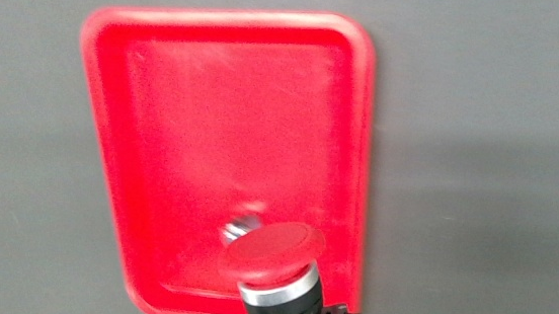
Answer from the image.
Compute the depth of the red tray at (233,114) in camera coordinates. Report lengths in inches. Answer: approximately 15.2 inches
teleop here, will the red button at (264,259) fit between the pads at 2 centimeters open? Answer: no
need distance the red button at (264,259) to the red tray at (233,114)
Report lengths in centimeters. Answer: approximately 28.5 centimeters
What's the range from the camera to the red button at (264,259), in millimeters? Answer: approximately 132 millimeters
